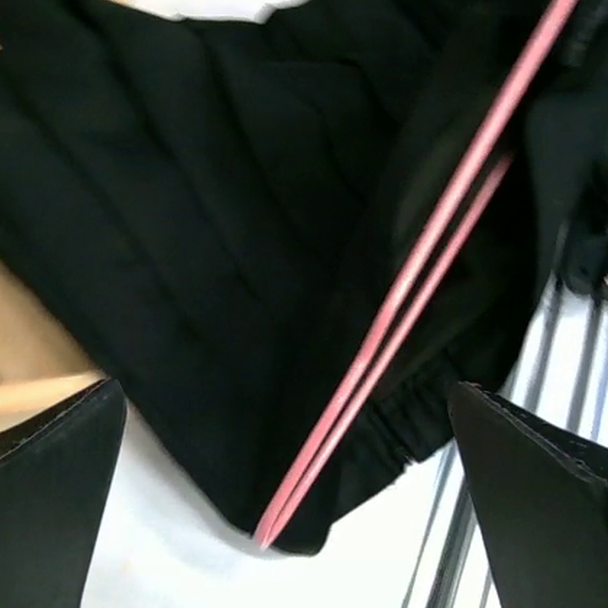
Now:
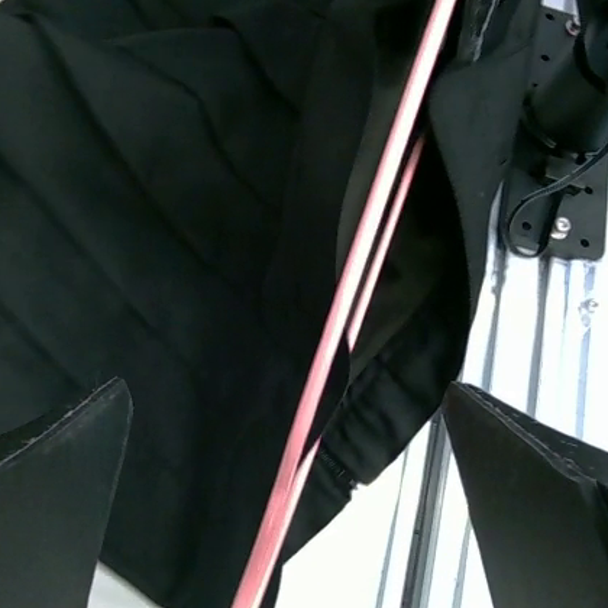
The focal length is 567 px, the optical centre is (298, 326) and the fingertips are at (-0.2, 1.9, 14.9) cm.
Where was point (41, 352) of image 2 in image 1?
[166, 293]
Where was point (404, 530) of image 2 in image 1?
[445, 512]
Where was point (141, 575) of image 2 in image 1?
[221, 492]
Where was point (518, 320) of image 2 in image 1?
[568, 353]
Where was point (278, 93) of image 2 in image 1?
[388, 115]
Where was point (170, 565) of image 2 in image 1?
[245, 490]
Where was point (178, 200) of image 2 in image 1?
[292, 193]
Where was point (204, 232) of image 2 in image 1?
[309, 222]
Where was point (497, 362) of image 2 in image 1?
[545, 389]
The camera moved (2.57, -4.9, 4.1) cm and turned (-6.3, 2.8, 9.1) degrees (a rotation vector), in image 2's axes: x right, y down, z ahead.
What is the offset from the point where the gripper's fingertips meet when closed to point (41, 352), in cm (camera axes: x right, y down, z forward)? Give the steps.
Same point in image 1: (166, 293)
Lens distortion: small
With the camera's turn undone = (166, 293) rotated by (6.3, -2.8, -9.1) degrees = (126, 253)
Disparity in y = 253 - 352 = -99 px
Pixels from centre = 253 - 326 = -73 px
Depth = (focal length × move down - pixels from centre × move ahead) / disparity = (567 × (-4.9) - (-73) × 4.1) / (-99) = (-2778.3 - (-299.3)) / (-99) = -2479 / (-99) = 25.0 cm
Right of the camera = (x - centre x) × depth / focal length = (41 - 298) × 25.0 / 567 = -11.3 cm
Down from the camera = (y - centre y) × depth / focal length = (352 - 326) × 25.0 / 567 = 1.1 cm
From the fingertips = (right, down, depth) - fingertips = (-11.3, 1.1, 25.0) - (-0.2, 1.9, 14.9) = (-11.1, -0.8, 10.1) cm
Between the fingers? no
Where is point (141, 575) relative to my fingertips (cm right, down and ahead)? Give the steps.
Same point in image 1: (221, 492)
Lens distortion: small
With the camera's turn undone = (221, 492) rotated by (6.3, -2.8, -9.1) degrees = (217, 439)
Disparity in y = 439 - 575 = -136 px
Pixels from centre = 439 - 326 = 113 px
Depth = (focal length × move down - pixels from centre × move ahead) / disparity = (567 × (-4.9) - 113 × 4.1) / (-136) = (-2778.3 - 463.3) / (-136) = -3241.6 / (-136) = 23.8 cm
Right of the camera ≈ -6.7 cm
Down from the camera ≈ 10.6 cm
From the fingertips = (right, down, depth) - fingertips = (-6.7, 10.6, 23.8) - (-0.2, 1.9, 14.9) = (-6.5, 8.7, 8.9) cm
Between the fingers? no
